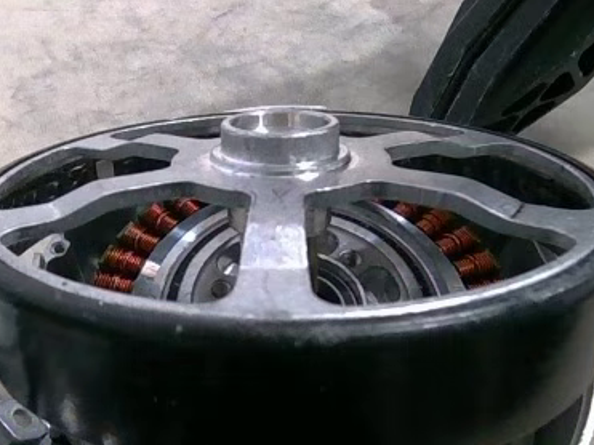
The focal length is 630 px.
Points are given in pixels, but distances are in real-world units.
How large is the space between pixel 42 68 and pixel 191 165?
0.13 meters

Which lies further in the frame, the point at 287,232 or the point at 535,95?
the point at 535,95

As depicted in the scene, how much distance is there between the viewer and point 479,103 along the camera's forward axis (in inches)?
5.85

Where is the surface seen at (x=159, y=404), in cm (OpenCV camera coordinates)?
(-1.3, 1.7, 5.5)

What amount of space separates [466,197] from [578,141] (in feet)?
0.40

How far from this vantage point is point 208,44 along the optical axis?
0.679 feet

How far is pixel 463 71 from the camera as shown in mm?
153

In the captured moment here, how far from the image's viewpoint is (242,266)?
0.211 feet

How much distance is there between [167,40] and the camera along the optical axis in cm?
20.7

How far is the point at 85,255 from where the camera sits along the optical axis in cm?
8.2

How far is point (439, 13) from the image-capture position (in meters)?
0.23

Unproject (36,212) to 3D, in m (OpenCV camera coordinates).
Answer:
(-0.034, -0.001, 0.079)

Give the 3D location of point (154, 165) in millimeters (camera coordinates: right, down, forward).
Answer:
(-22, -9, 97)

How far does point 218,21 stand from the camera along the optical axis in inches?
8.50

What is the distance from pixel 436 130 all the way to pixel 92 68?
12.9 cm

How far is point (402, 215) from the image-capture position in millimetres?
85

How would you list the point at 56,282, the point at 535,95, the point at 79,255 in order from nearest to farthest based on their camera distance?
the point at 56,282 → the point at 79,255 → the point at 535,95

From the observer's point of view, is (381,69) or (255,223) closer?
(255,223)

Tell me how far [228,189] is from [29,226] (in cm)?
2.5

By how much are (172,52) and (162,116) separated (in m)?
0.03

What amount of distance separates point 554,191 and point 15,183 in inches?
2.86

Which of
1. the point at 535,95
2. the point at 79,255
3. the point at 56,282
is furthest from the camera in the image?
the point at 535,95
